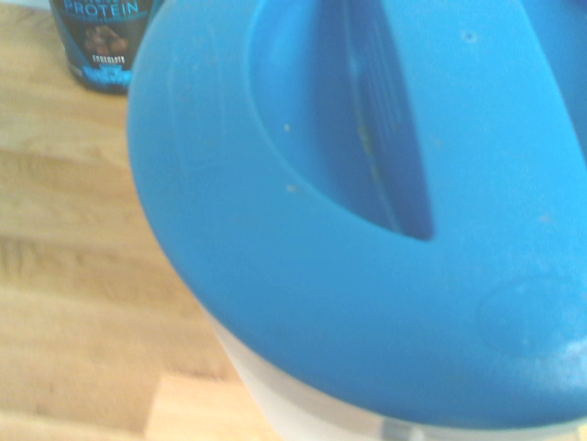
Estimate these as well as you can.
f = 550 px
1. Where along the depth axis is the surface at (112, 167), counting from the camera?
57 centimeters
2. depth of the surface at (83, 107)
62 centimeters
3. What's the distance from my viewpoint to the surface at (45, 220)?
52 centimeters
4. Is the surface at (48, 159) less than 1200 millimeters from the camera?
Yes
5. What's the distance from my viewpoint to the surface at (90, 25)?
57 centimeters
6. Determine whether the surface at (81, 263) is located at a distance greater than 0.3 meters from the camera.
Yes
